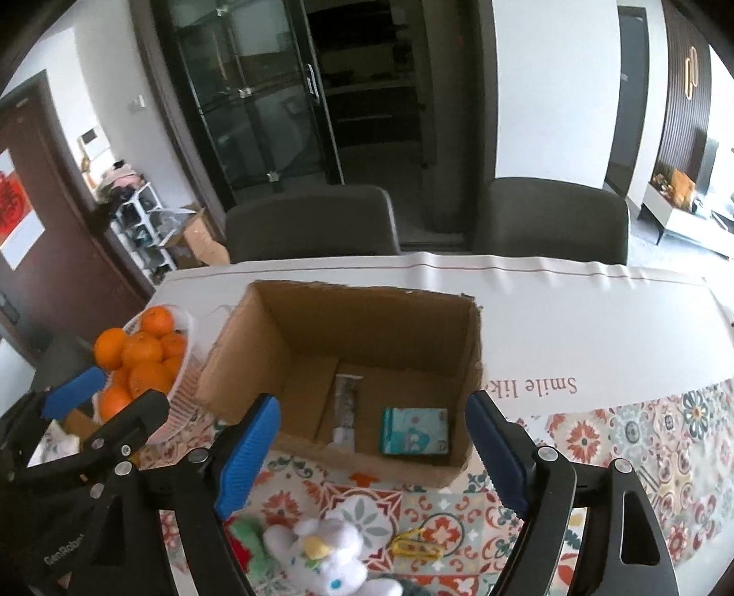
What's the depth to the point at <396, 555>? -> about 21 cm
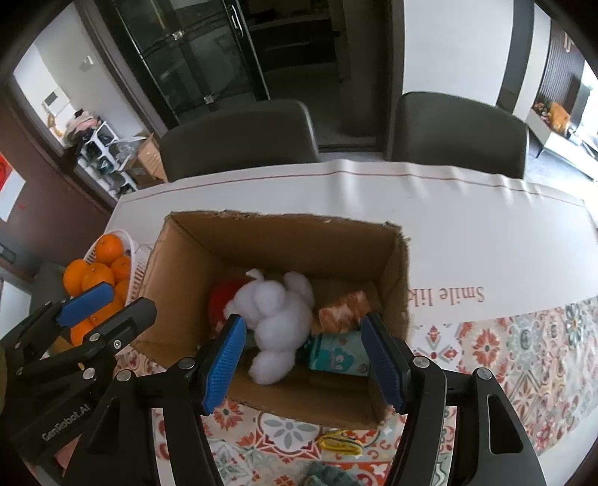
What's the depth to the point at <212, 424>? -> about 25 cm
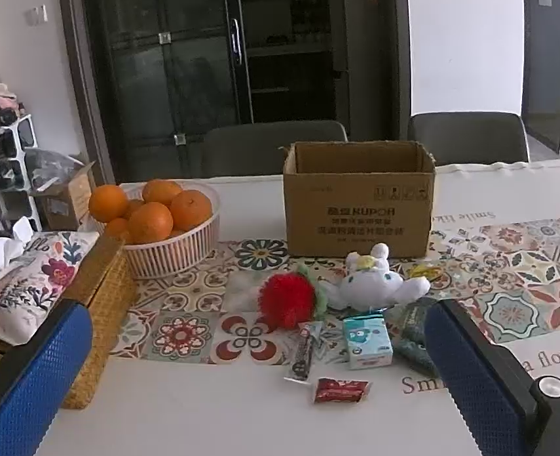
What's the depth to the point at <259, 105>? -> about 359 cm
